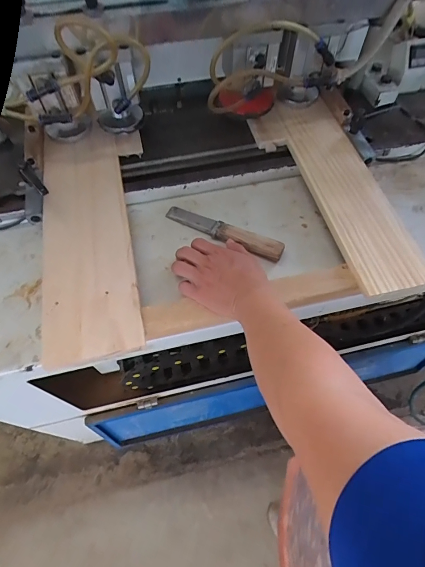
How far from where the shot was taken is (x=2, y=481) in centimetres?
110.3

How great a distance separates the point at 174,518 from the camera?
3.389 ft

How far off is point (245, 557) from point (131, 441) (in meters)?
0.468

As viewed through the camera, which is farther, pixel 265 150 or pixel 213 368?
pixel 213 368

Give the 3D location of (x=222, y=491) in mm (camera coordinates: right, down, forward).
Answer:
(30, 647, 1068)

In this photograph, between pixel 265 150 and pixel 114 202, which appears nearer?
pixel 114 202

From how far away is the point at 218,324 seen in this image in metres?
0.456

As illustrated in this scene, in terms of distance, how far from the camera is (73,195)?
1.661 feet

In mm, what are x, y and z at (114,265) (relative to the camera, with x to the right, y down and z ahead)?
(-131, -24, 461)

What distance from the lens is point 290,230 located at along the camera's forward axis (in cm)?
55.4

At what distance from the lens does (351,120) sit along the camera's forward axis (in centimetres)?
61.4

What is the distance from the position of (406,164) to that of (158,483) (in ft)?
3.578

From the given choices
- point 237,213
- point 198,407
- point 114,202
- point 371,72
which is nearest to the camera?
point 114,202

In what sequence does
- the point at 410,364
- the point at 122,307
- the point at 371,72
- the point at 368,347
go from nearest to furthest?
the point at 122,307 < the point at 371,72 < the point at 368,347 < the point at 410,364

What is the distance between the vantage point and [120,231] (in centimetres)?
48.5

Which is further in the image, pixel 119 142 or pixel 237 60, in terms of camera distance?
pixel 119 142

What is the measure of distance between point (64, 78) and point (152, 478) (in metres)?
1.078

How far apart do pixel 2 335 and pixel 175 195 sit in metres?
0.328

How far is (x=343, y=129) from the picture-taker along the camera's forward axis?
0.619 metres

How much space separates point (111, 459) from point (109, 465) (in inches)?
0.78

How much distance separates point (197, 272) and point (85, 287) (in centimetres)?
14.7

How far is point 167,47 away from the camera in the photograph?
0.819 metres

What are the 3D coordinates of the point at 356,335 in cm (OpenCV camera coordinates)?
(35.2, 12.7, 83.7)
